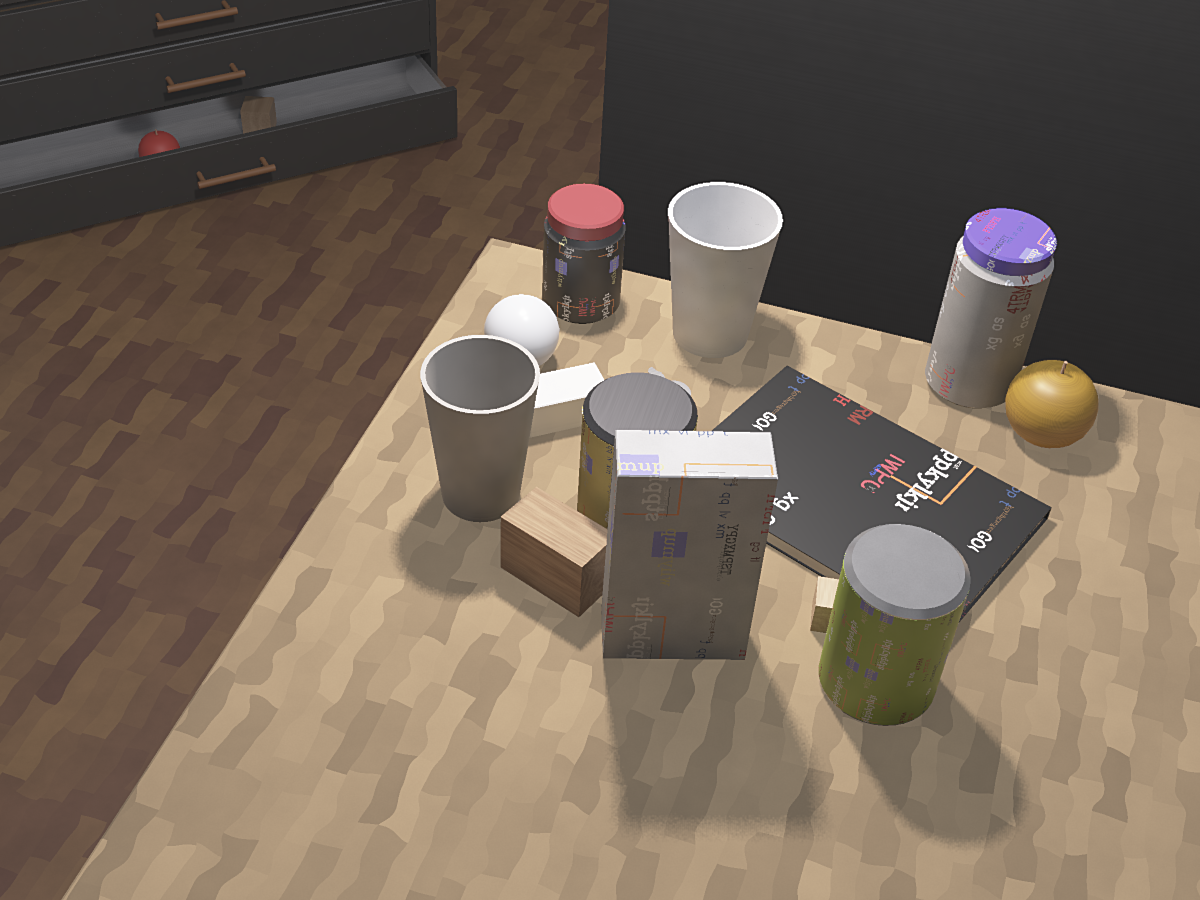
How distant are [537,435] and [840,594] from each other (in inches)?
11.69

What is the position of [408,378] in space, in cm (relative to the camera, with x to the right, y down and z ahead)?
(-14.4, -5.4, 116.7)

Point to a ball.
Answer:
[525,325]

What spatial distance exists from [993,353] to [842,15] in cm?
46.3

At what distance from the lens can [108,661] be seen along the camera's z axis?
5.890ft

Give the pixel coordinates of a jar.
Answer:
(583, 253)

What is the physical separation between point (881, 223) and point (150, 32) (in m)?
1.281

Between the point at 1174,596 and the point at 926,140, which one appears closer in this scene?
the point at 1174,596

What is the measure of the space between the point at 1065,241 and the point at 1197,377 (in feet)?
0.679

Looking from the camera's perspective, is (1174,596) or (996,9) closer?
(1174,596)

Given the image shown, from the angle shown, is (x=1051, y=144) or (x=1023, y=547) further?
(x=1051, y=144)

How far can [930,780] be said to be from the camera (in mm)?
931

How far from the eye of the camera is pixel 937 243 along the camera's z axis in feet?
5.166

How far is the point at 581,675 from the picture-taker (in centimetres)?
97.5

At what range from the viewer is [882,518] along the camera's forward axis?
1.069 metres

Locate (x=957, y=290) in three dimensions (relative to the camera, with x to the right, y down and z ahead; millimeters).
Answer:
(257, -114, 1116)

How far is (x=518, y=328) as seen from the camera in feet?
3.739

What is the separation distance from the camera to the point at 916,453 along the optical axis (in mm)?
1118

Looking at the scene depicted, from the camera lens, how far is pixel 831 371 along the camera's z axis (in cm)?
119.7
